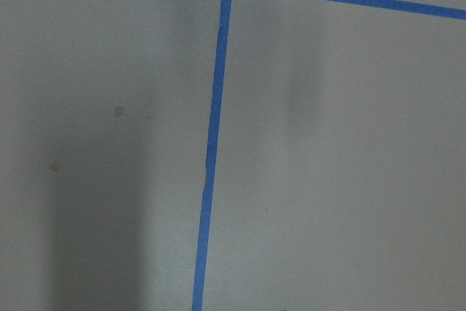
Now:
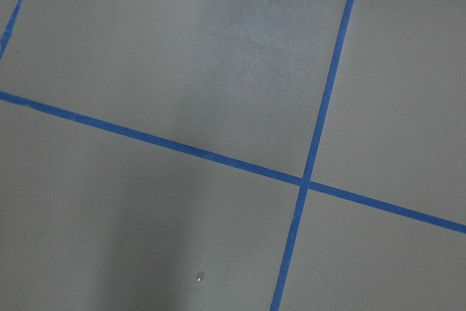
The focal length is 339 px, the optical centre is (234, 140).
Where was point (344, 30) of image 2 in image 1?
out of view
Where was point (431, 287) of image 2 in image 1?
[394, 81]
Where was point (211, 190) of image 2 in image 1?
[111, 8]
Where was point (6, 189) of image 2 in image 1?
out of view
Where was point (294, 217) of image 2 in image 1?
[220, 25]
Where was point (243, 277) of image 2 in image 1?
[171, 105]
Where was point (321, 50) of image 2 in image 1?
out of view
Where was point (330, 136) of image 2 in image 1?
out of view
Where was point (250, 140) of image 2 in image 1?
out of view
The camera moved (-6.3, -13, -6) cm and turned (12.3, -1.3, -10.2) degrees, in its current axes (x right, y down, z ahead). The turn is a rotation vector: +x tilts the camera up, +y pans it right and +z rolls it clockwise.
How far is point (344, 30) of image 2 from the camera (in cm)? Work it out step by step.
Same point in image 1: out of view, so can't triangulate
Depth ~ 44.7 cm
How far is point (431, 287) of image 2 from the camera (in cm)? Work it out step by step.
Same point in image 1: (394, 81)
Lens distortion: small
Corrected for the turn = (394, 81) rotated by (-12.3, 1.3, 10.2) degrees = (404, 184)
Disparity in y = 184 - 287 = -103 px
Pixels from centre = 184 - 140 = 44 px
Depth = (focal length * move down - pixels from centre * move ahead) / disparity = (339 * (-13) - 44 * (-6)) / (-103) = (-4407 - (-264)) / (-103) = -4143 / (-103) = 40.2 cm
